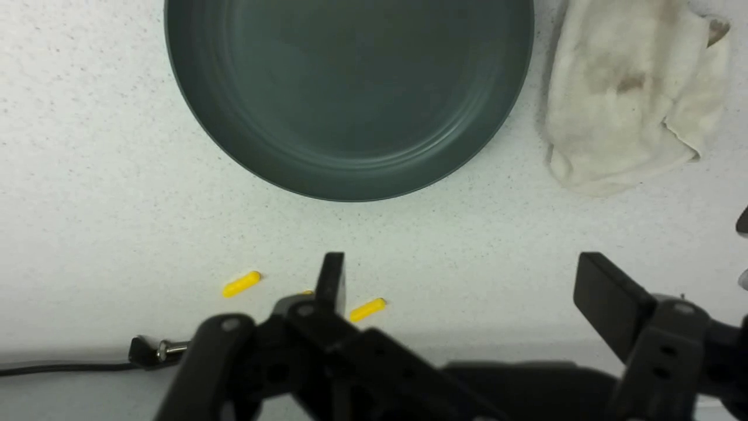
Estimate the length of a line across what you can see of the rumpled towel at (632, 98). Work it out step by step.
True span ≈ 15.6 cm
Edge pixels: (547, 98), (725, 98)
Apparent span = 725 − 547 = 178 px
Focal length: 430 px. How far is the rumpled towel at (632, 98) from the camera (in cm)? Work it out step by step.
Depth = focal length × true span / apparent span = 430 × 15.6 / 178 = 37.7 cm
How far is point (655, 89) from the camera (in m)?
0.36
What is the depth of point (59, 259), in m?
0.49
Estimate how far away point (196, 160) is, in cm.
39.7
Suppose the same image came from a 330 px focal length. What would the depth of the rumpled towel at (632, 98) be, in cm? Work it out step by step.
Depth = focal length × true span / apparent span = 330 × 15.6 / 178 = 28.9 cm
